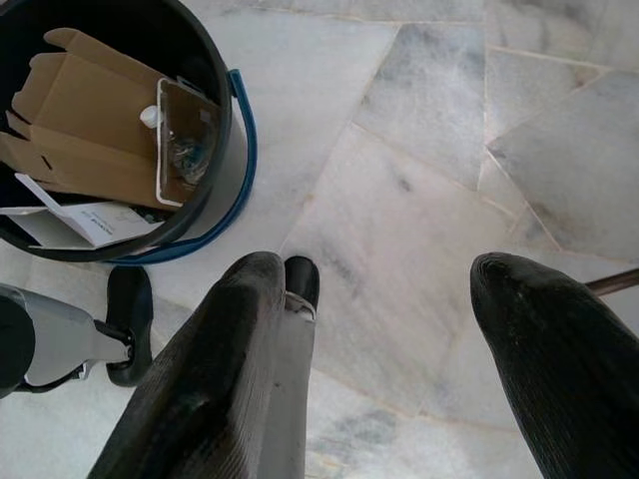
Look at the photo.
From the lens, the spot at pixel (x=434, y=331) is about 25 inches away.
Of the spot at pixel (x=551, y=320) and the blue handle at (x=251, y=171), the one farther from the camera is the blue handle at (x=251, y=171).
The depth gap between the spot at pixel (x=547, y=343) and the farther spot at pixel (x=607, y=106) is 23 inches.
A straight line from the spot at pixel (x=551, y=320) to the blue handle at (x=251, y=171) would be 18 inches long.
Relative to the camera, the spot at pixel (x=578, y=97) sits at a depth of 26 inches.
